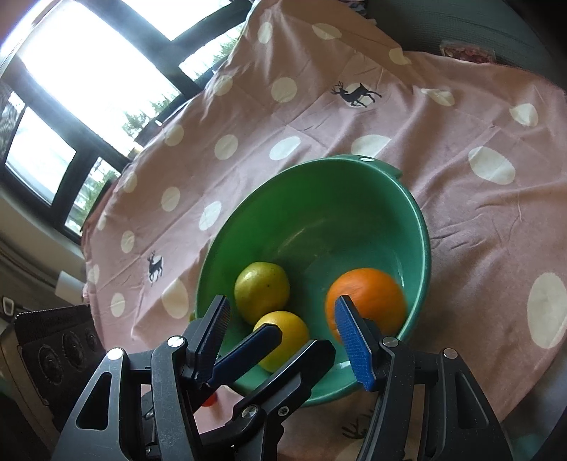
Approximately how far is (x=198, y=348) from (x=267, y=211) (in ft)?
0.59

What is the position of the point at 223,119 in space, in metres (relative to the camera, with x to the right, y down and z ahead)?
(-0.151, -0.320, 0.489)

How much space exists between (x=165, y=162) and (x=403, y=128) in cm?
57.3

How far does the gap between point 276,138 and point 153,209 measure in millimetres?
383

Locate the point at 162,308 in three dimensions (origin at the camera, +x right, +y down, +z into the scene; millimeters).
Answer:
(-213, 117, 335)

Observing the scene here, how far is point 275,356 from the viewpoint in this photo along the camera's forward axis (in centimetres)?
15.6

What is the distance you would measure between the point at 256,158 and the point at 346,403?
43.3 centimetres

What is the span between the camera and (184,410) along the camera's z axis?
0.141 feet

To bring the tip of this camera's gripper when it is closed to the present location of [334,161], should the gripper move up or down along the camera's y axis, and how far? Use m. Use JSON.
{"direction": "up", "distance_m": 0.107}

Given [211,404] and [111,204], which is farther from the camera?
[111,204]

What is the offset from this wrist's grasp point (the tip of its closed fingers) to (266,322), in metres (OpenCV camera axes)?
(-0.014, 0.030, 0.046)

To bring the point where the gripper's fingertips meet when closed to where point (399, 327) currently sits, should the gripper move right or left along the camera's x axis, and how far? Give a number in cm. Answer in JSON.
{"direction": "right", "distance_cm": 7.2}

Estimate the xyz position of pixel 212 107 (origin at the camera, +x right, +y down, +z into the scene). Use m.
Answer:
(-0.187, -0.364, 0.488)

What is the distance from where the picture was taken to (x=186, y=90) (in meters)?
0.90

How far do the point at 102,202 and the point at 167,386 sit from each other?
0.86 m

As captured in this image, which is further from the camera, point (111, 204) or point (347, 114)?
point (111, 204)

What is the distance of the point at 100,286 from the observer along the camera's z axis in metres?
0.51

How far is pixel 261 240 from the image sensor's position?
0.819 ft

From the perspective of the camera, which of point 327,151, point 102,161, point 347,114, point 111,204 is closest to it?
point 327,151

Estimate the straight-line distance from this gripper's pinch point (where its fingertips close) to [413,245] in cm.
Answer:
10.1

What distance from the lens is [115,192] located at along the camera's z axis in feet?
1.83

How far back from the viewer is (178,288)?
0.33 m

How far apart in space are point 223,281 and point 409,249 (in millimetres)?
182

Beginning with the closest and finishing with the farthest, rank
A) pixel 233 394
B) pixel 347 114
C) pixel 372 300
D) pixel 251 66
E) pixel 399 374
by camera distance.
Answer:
pixel 399 374 < pixel 372 300 < pixel 233 394 < pixel 347 114 < pixel 251 66

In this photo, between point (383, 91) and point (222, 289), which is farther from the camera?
point (383, 91)

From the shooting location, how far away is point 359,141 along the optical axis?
0.29 metres

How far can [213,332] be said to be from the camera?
0.09 m
